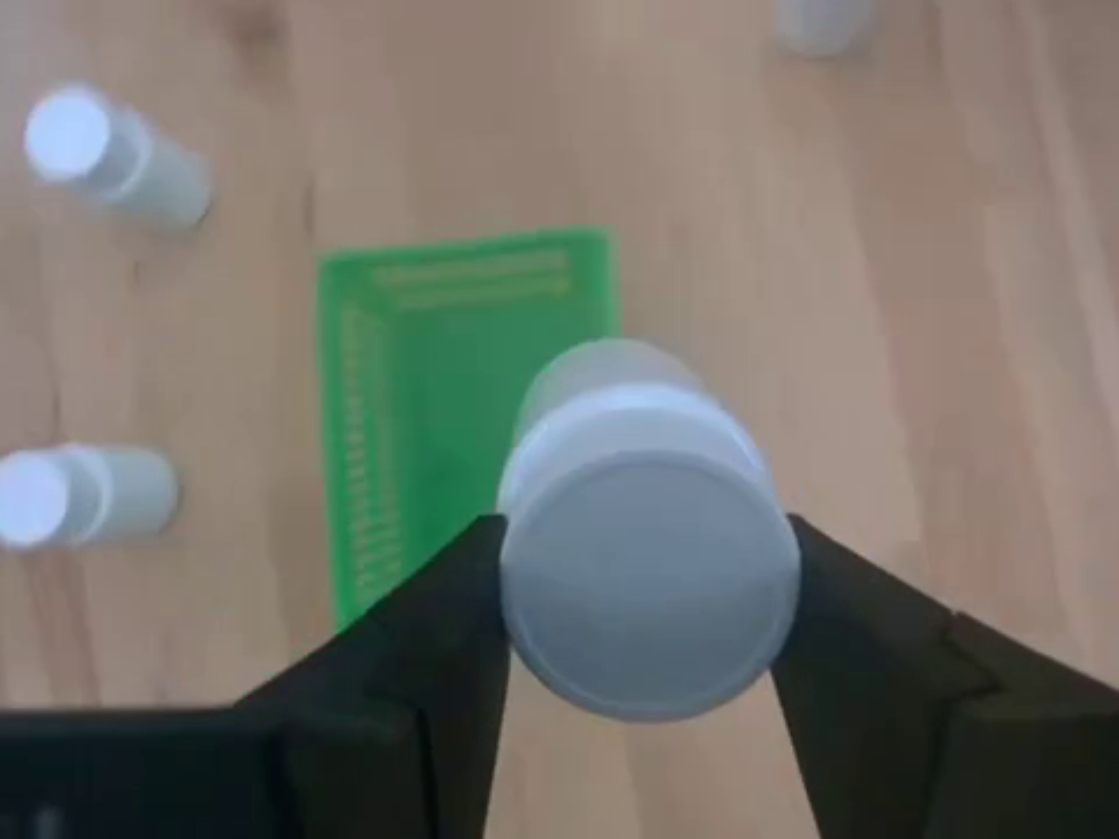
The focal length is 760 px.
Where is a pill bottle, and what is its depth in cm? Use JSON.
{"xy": [637, 541], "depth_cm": 8.8}
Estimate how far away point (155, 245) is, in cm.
35.8
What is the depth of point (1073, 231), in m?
0.313
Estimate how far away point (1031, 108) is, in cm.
31.6
